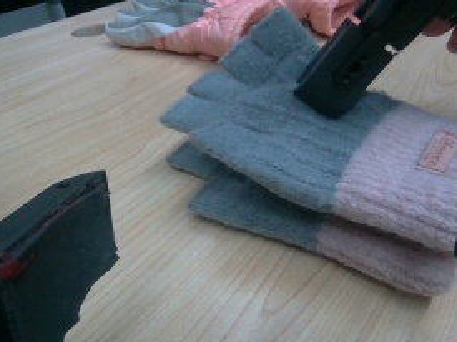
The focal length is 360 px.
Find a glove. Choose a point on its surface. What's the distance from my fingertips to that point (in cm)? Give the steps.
Where the fingertips would meet: pixel (281, 198), depth ≈ 11.4 cm
Glove: pixel (231, 203), depth ≈ 17.4 cm
Ahead = object depth - fingertip depth = 17.4 - 11.4 = 6.0 cm
Right of the fingertips ≈ -1.9 cm
Down from the fingertips ≈ 0.6 cm
Distance = √(ahead² + right² + down²) = √(6.0² + (-1.9)² + 0.6²) = 6.3 cm
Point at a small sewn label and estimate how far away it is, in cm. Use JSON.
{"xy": [446, 145], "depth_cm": 15.3}
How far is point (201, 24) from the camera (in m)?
0.319
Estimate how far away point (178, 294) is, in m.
0.146
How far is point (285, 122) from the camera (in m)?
0.169
